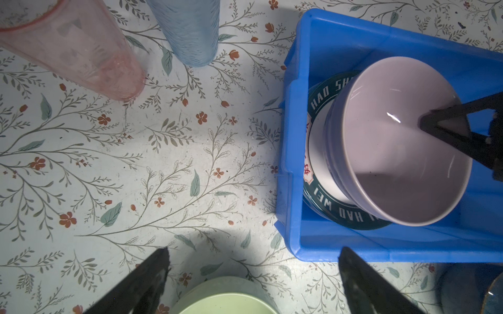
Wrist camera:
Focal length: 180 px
### From the middle of the image, which direction, right or left, should a sideways sweep go so that it reaches the border having never met the plastic bin seen at [339, 43]?
left

### As the camera sees it, are both 'the gripper isn't right of the pink tumbler seen at [65, 35]' and 'the pink tumbler seen at [65, 35] isn't left of the gripper' true?
no

### Does dragging the pink tumbler seen at [65, 35] leftward take it away from the middle of the image?
yes

### For someone facing the lens head-on, which arm, right or left, would have to reach across their body to touch the plastic bin seen at [339, 43]?
right

